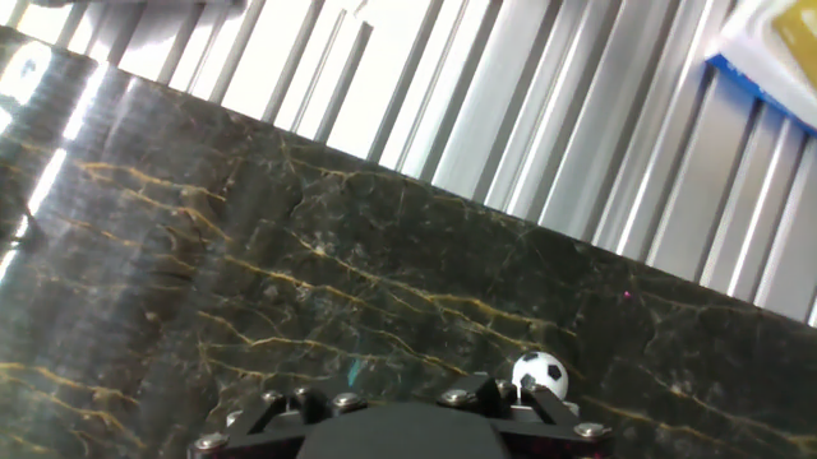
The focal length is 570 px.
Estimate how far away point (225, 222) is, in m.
0.403
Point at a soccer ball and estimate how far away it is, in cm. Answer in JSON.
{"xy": [540, 370], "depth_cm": 35.8}
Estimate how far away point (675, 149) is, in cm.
41.0
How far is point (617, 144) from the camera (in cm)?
41.1
